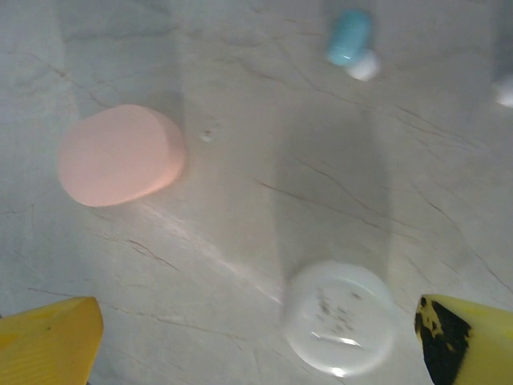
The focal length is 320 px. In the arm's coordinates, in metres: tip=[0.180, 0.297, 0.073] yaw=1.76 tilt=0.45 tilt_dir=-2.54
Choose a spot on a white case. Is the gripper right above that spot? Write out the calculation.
White case: pixel (341, 317)
Spot straight below the gripper: (281, 259)
Gap right in the picture ≈ 0.028 m
Gap up in the picture ≈ -0.021 m
Picture right, in the arm's axes = (cos(yaw), sin(yaw)) = (cos(1.76), sin(1.76)) = (-0.188, 0.982)
Picture up, in the arm's axes = (-sin(yaw), cos(yaw)) = (-0.982, -0.188)
Move = gap right * picture right + gap up * picture up = 0.028 * (-0.188, 0.982) + (-0.021) * (-0.982, -0.188) = (0.015, 0.031) m
Goal = tip + move = (0.180, 0.297) + (0.015, 0.031) = (0.195, 0.328) m
Distance to move = sqrt(0.015^2 + 0.031^2) = 0.034 m
Lined up (within 0.02 m)? 0.034 >= 0.02, so no
